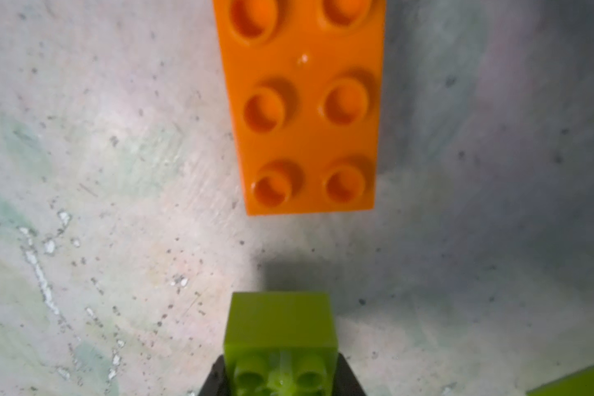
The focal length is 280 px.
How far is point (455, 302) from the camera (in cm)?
9.9
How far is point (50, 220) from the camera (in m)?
0.102
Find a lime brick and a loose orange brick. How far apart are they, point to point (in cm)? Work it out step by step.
Lime brick: at (280, 327), depth ≈ 8.0 cm
Loose orange brick: at (302, 80), depth ≈ 5.4 cm
Offset across the image ≈ 5.6 cm
Depth offset = 8.0 − 5.4 = 2.6 cm
Straight-line distance = √(offset across the image² + depth offset²) = √(5.6² + 2.6²) = 6.2 cm
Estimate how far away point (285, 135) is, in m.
0.060
